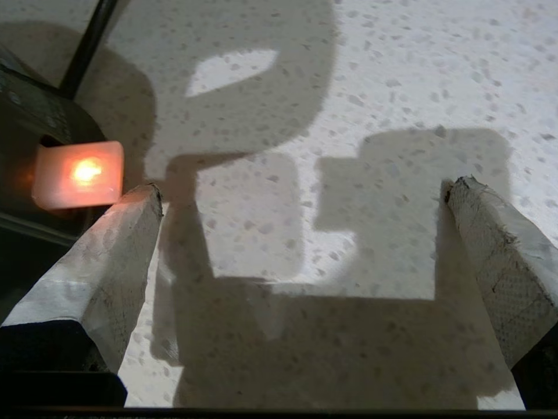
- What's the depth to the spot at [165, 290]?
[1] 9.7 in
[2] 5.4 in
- [2]
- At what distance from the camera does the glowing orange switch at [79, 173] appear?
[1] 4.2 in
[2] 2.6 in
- [1]
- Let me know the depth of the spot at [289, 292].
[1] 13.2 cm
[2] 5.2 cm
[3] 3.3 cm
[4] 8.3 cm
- [1]
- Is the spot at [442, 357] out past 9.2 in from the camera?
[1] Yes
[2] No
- [2]
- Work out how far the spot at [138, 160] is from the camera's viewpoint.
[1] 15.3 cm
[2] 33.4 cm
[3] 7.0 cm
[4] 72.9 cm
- [1]
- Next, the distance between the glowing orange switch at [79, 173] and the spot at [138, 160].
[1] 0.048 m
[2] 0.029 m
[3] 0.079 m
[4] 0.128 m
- [1]
